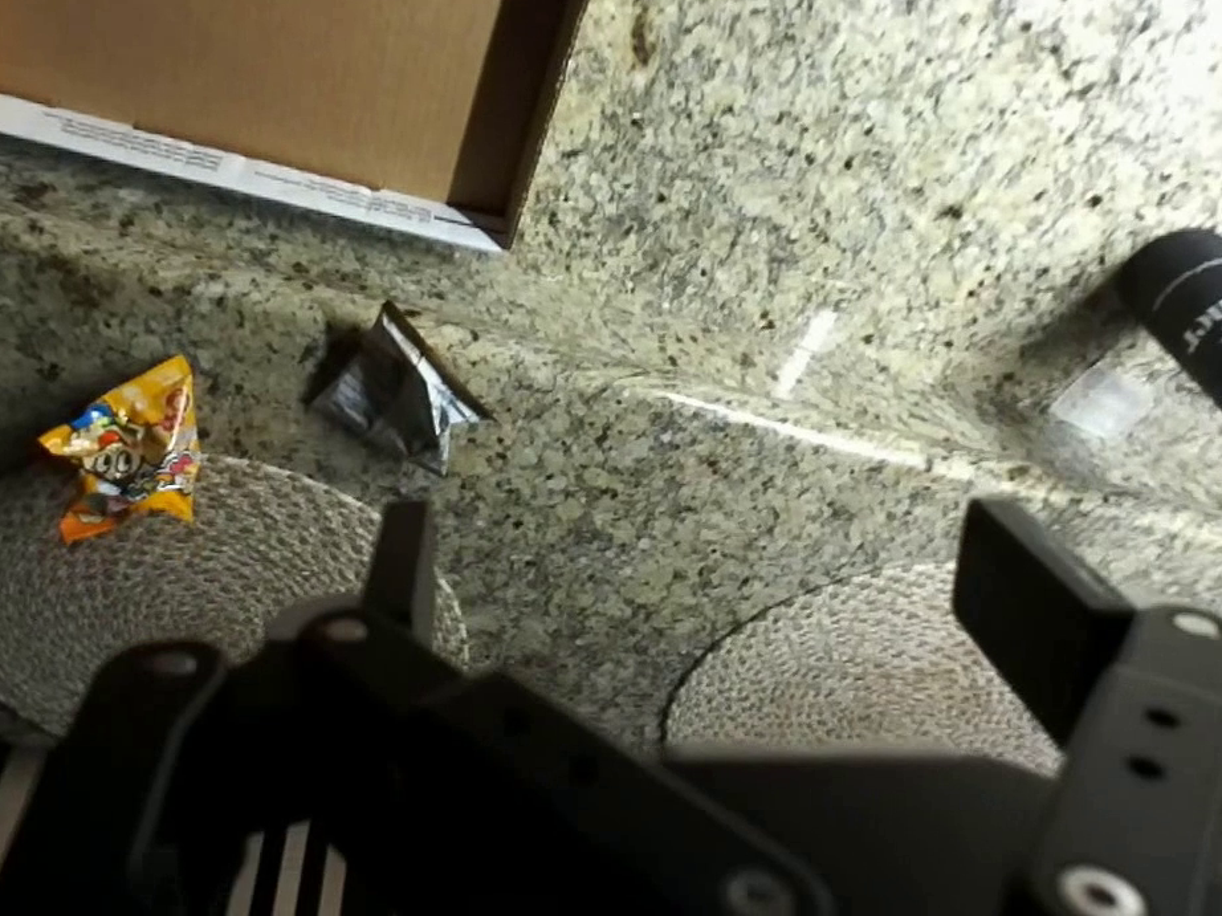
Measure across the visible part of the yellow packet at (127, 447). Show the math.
Actual span ≈ 7.1 cm
Edges: (69, 458), (197, 435)
Span in the image = √((197 - 69)² + (458 - 435)²) = 130 px
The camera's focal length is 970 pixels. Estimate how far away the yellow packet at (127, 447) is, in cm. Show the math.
Depth = focal length × actual span / span in the image = 970 × 7.1 / 130 = 53.0 cm
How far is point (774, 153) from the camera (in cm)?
61.2
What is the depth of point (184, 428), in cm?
56.9
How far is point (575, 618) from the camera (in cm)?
71.8
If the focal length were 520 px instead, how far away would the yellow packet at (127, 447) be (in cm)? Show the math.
Depth = focal length × actual span / span in the image = 520 × 7.1 / 130 = 28.4 cm
